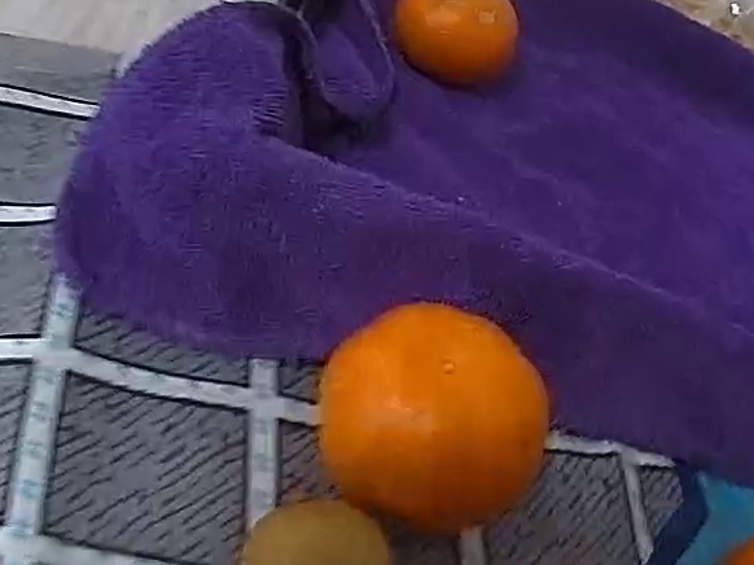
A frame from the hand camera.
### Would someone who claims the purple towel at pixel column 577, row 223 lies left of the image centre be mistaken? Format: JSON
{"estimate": "yes"}

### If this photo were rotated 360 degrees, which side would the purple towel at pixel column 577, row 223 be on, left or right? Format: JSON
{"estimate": "right"}

